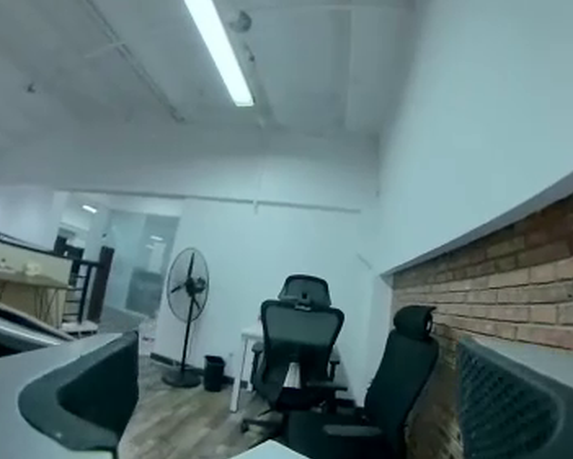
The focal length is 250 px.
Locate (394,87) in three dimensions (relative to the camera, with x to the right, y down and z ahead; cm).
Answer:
(101.4, -133.4, 200.7)

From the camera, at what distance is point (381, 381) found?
47.13 inches

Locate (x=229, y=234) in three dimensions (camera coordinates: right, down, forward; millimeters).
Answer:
(-689, 60, 2927)

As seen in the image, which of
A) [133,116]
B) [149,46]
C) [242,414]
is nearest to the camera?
[242,414]

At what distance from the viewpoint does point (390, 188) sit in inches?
83.86

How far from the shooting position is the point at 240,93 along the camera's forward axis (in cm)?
218.0

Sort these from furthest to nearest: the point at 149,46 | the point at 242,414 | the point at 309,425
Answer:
the point at 149,46 → the point at 242,414 → the point at 309,425

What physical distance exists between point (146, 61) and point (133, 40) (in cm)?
33.4

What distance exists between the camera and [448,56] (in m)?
0.877

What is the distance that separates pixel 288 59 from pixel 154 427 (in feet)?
10.870

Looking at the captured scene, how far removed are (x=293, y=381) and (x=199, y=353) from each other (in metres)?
1.627

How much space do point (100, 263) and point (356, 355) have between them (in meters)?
3.579

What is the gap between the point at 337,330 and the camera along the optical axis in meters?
1.463

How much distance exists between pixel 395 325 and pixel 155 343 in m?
2.745

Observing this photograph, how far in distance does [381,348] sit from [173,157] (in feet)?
11.817

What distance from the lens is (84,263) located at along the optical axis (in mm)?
2764

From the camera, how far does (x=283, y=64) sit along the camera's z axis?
2.193 meters

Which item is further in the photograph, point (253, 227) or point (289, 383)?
point (253, 227)

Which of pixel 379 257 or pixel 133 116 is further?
pixel 133 116

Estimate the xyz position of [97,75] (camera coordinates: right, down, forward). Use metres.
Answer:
(-2.702, -2.158, 2.636)

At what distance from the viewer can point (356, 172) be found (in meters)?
2.847

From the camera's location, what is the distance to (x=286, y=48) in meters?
2.003

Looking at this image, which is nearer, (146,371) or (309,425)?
(309,425)
